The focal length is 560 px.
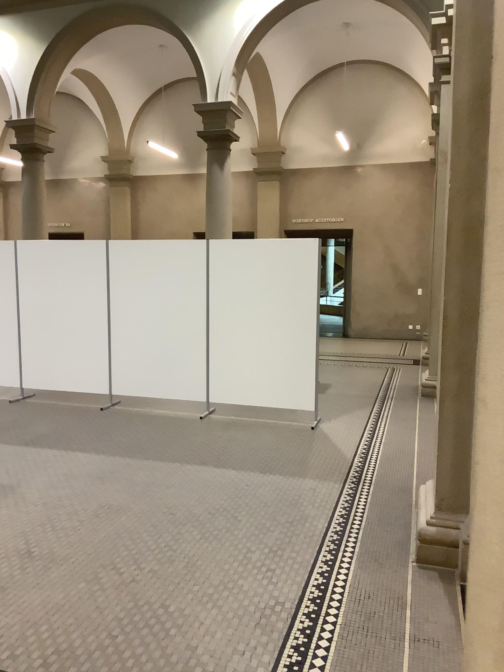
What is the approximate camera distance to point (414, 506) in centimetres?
350

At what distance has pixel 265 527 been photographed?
3.44m

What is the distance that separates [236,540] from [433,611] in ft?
3.75

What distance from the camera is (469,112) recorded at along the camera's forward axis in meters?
2.97

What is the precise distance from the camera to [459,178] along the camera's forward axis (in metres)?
3.08

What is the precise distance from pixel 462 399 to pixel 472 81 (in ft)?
5.62

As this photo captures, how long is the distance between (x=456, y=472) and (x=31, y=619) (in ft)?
7.29

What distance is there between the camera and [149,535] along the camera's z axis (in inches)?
130

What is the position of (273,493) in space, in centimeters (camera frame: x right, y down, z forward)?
(16, 116, 395)

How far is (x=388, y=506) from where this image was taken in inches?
149

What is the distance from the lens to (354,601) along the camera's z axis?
8.81ft

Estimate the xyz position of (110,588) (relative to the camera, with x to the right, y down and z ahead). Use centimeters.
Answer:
(-70, 128, 277)

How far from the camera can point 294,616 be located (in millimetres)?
2570

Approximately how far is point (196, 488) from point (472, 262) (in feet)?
7.87

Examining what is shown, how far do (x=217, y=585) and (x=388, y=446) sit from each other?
249cm

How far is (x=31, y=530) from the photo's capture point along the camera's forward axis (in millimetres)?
3355

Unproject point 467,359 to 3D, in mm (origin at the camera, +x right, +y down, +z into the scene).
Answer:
(1210, 173, 3133)
